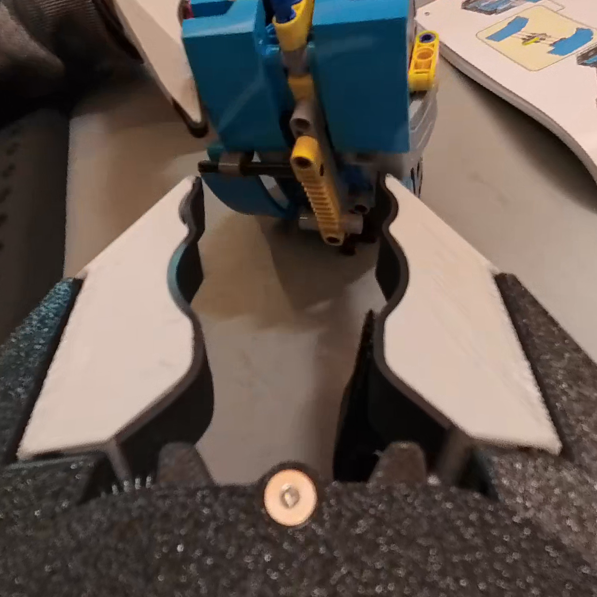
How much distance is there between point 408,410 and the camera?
0.073 metres

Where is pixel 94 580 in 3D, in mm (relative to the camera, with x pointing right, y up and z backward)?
(-21, -28, -51)

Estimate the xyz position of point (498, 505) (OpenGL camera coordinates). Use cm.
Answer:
(2.4, -2.3, -5.6)

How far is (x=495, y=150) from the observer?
7.85 inches

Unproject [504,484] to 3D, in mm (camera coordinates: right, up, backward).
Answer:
(27, -23, -62)

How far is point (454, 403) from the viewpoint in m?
0.070

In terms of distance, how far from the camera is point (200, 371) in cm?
7.5

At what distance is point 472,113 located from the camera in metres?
0.211

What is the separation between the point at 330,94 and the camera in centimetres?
11.2

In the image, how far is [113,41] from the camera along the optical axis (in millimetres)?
262

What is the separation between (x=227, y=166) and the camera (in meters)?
0.141

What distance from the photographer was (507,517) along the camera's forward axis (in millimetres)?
55
